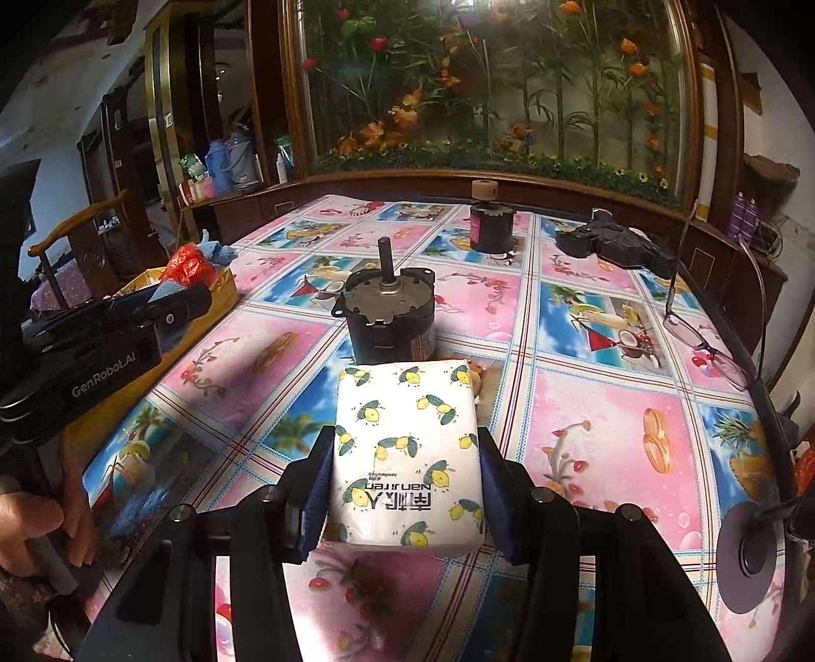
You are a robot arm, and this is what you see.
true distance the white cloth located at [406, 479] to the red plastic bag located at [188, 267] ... 17 cm
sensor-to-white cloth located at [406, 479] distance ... 10 cm
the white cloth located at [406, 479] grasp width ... 5 cm
